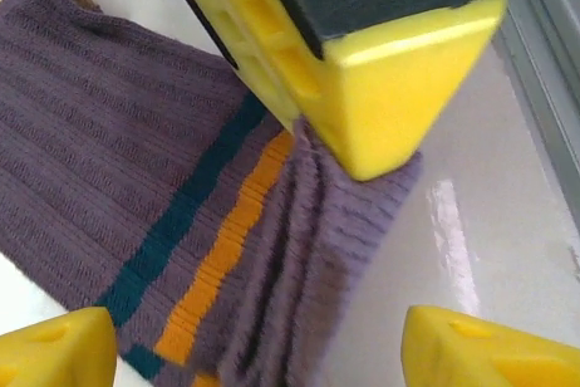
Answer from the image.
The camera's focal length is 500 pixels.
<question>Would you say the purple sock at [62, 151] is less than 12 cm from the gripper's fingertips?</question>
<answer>yes</answer>
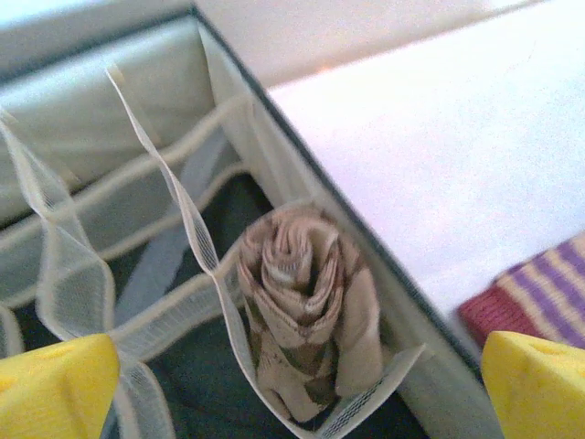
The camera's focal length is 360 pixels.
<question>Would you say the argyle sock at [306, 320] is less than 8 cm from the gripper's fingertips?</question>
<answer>yes</answer>
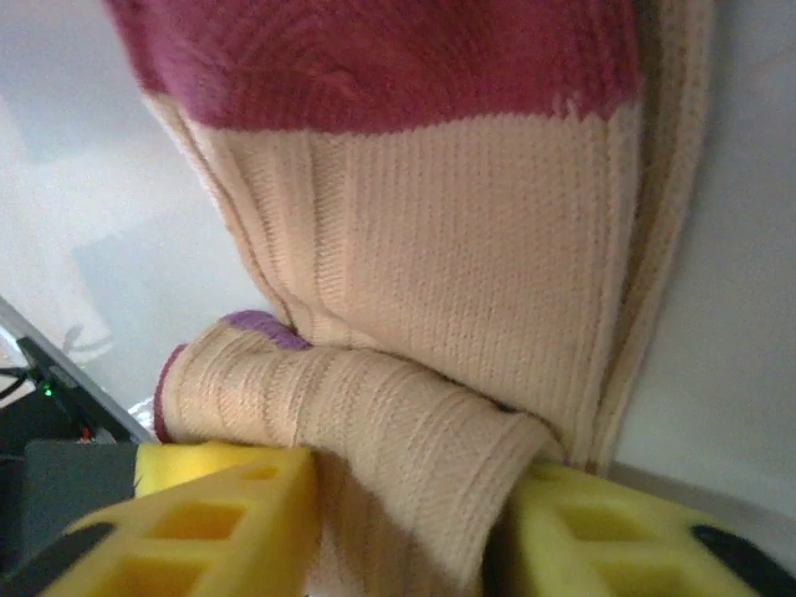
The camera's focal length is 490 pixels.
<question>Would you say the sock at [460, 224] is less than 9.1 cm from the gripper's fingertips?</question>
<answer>yes</answer>
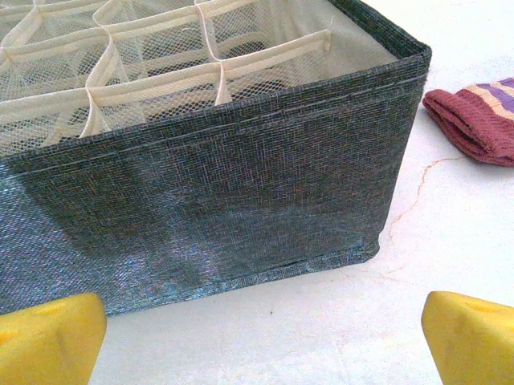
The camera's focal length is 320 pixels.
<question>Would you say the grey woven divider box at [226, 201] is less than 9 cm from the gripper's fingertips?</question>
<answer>yes</answer>
